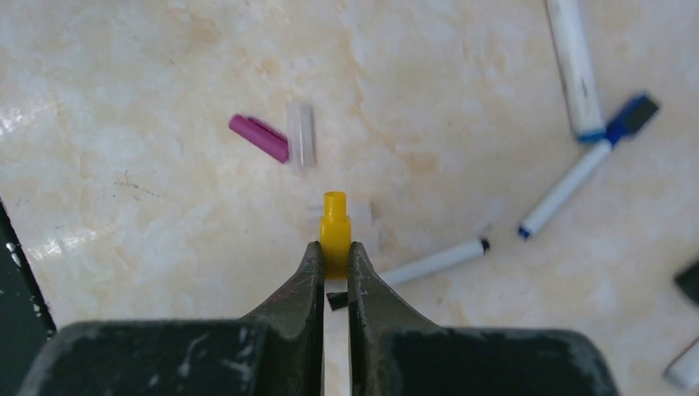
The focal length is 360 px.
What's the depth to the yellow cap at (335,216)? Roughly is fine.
About 139 mm
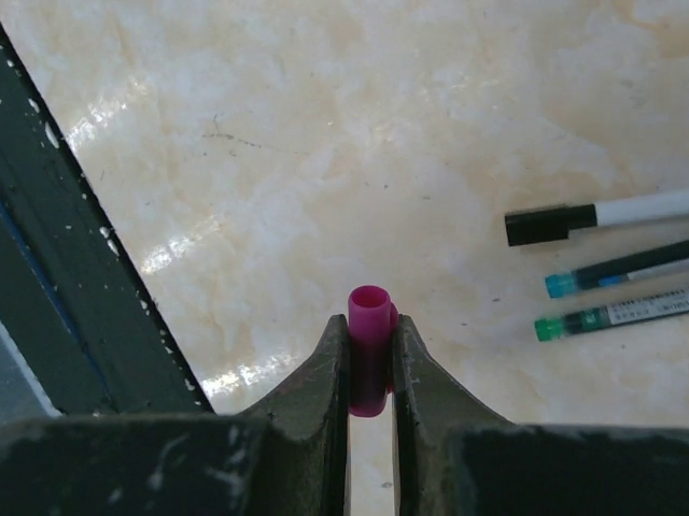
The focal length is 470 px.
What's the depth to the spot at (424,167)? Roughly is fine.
About 194 mm
